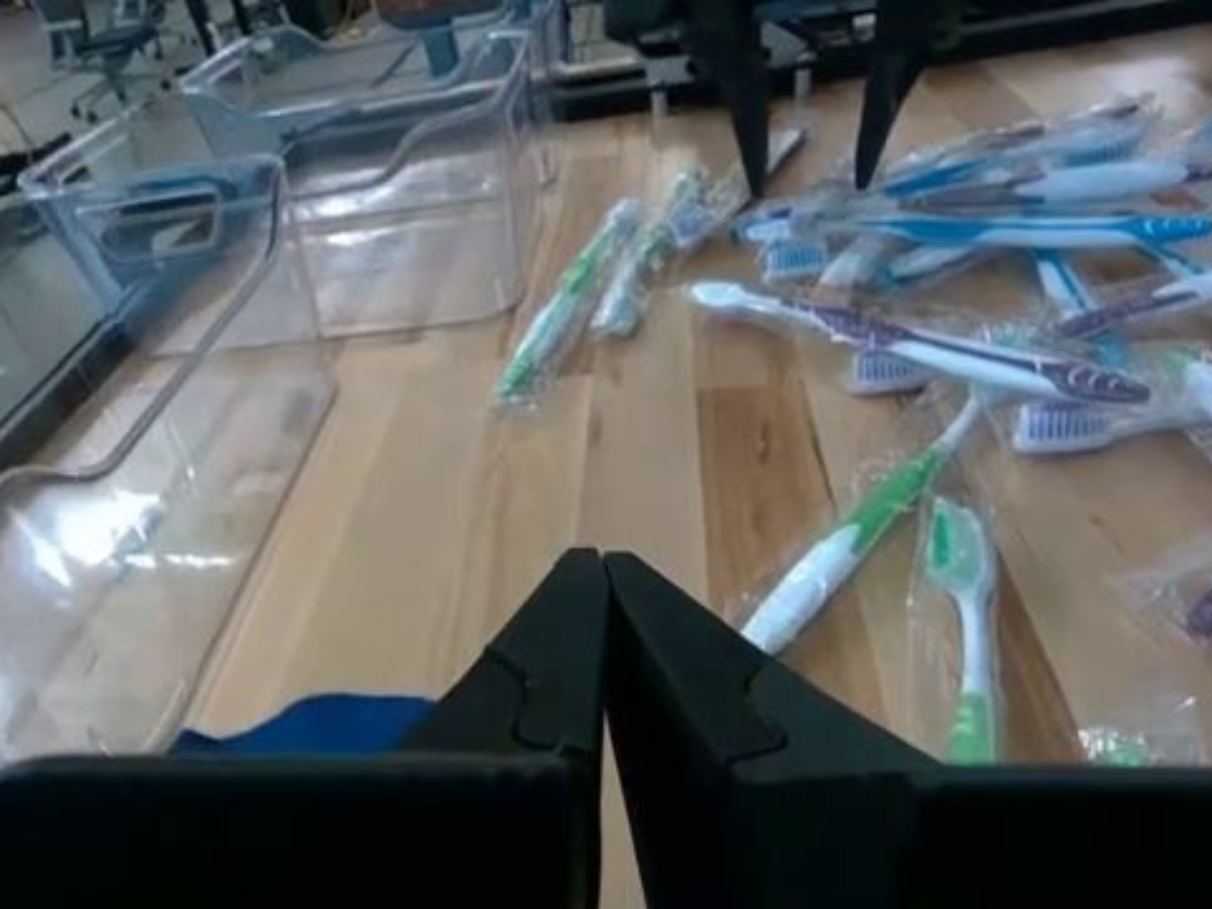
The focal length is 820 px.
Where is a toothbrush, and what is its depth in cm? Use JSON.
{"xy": [1023, 369], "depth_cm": 27.1}
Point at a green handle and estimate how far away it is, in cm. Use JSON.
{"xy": [973, 718], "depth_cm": 20.7}
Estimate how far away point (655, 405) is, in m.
0.343
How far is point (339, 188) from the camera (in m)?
0.647
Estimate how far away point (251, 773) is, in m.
0.035
